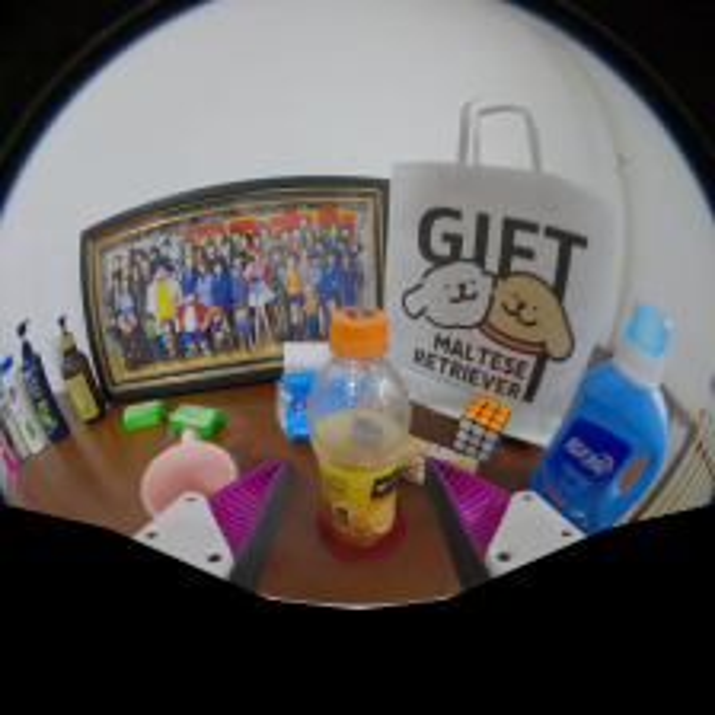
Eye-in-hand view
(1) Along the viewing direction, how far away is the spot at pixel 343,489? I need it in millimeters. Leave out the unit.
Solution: 179
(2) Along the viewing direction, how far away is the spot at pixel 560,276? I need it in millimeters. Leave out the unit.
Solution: 241
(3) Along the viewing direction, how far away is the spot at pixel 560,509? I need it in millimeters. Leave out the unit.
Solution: 206
